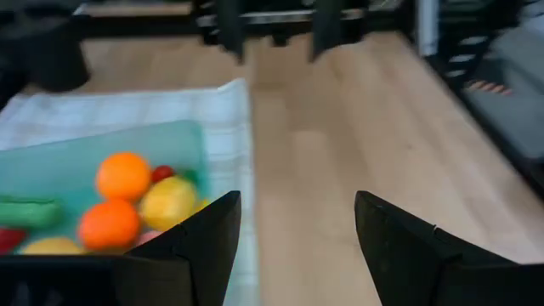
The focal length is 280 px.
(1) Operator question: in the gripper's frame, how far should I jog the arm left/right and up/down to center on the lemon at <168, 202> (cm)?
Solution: The alignment correction needed for the lemon at <168, 202> in the tool frame is 11.2 cm to the left and 7.6 cm down.
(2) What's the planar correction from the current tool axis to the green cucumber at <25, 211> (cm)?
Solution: The gripper should go 25.5 cm to the left and 8.7 cm down.
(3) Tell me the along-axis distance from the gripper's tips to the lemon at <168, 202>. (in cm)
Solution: 13.4 cm more.
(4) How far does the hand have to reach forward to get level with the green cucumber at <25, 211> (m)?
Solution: Roughly 0.135 m ahead of the tips.
